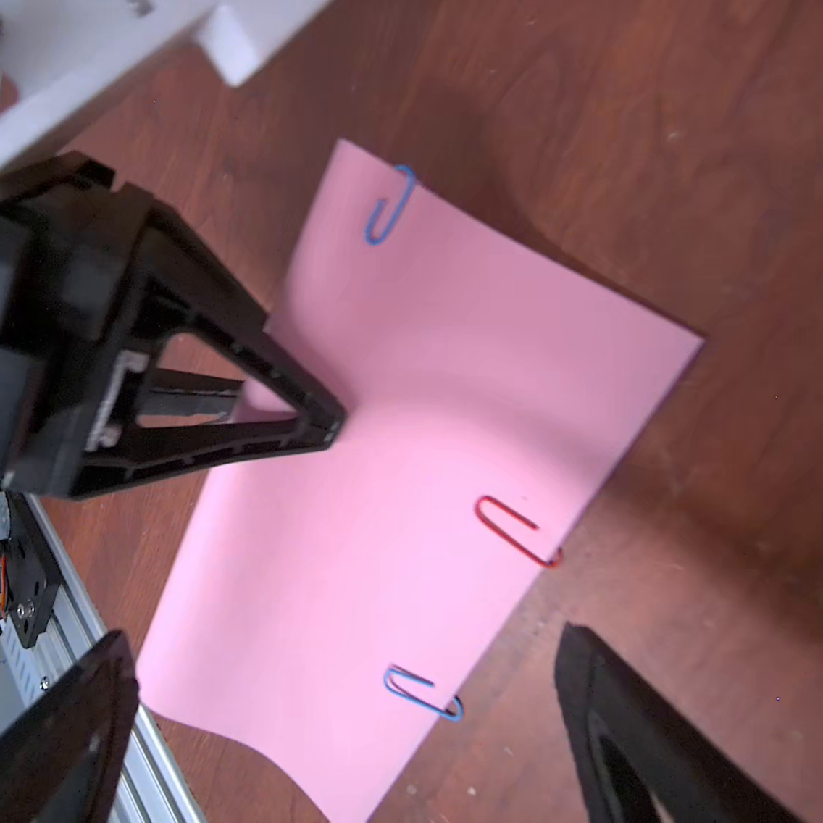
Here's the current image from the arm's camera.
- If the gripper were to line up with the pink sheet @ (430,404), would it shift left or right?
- Right.
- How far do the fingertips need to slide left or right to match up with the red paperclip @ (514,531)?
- Right: 1.9 inches.
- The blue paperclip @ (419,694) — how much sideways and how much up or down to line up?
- Right: 0.9 inches, down: 3.0 inches.
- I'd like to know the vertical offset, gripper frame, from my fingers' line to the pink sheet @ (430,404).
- Up: 0.3 inches.
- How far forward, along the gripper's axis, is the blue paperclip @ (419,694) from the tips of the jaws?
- About 1.7 inches.
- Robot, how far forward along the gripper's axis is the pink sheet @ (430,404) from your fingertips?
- About 3.2 inches.
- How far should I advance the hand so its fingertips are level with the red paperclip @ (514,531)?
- About 2.1 inches.
